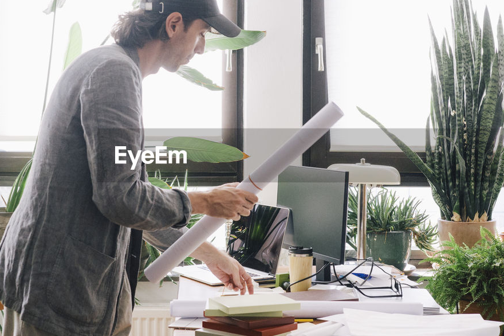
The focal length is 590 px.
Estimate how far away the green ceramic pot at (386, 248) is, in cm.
240.4
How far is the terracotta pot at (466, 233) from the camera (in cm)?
255.1
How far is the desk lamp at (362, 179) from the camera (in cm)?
226.0
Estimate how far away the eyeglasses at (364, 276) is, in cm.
192.2
